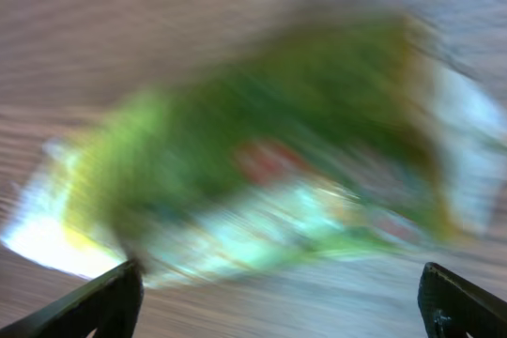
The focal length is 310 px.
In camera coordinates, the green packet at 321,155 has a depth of 10.9 centimeters.
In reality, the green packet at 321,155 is 8.8 centimeters wide.
